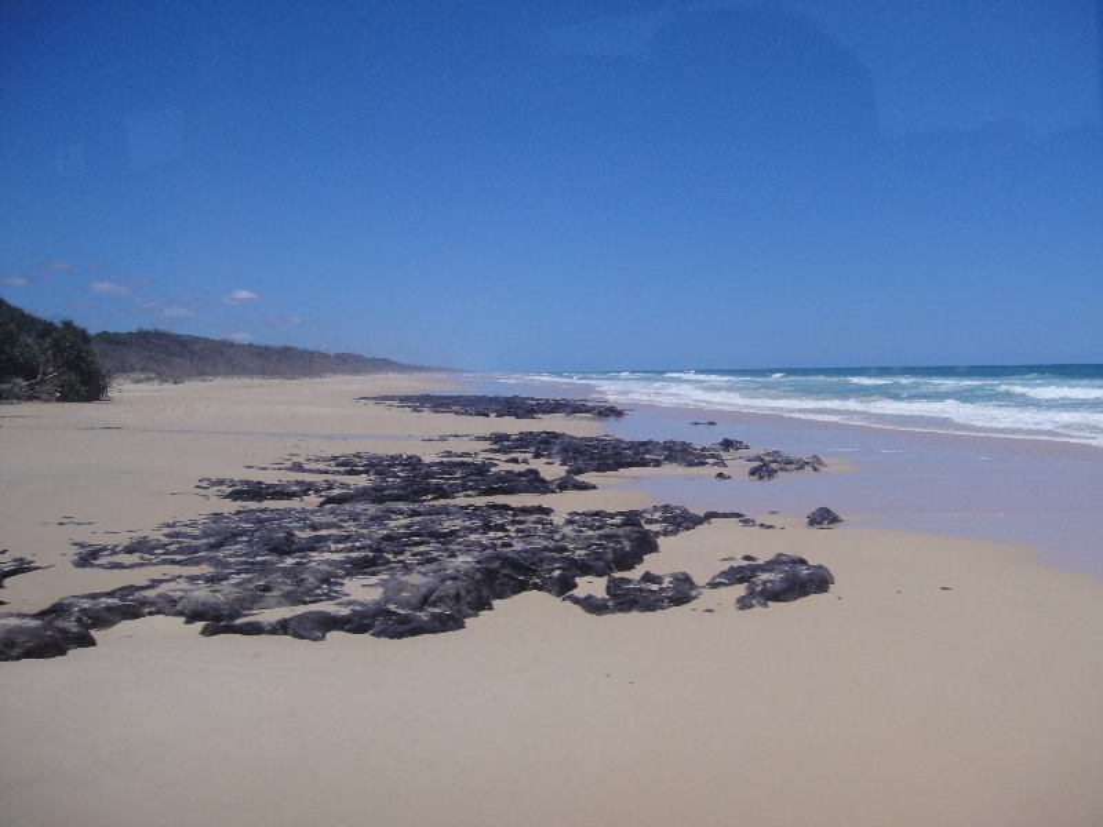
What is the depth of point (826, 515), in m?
8.086
